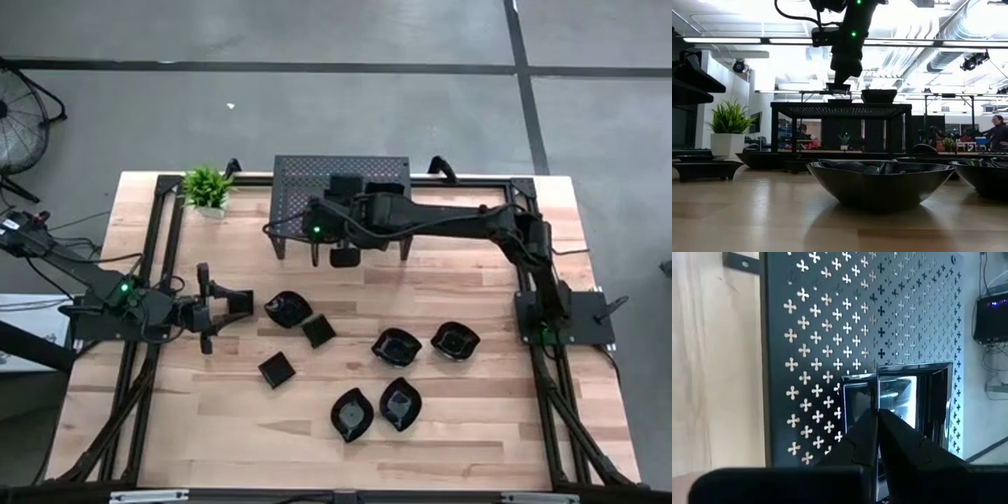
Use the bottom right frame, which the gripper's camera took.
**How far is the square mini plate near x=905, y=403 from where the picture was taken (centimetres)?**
13.6 centimetres.

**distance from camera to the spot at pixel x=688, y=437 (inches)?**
8.6 inches.

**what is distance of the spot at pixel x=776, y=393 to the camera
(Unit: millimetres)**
124 millimetres.

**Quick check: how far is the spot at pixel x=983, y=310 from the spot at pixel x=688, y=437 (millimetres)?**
2703 millimetres.

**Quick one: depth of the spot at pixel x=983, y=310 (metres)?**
2.238 metres.

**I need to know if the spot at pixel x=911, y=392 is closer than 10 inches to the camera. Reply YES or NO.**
YES.

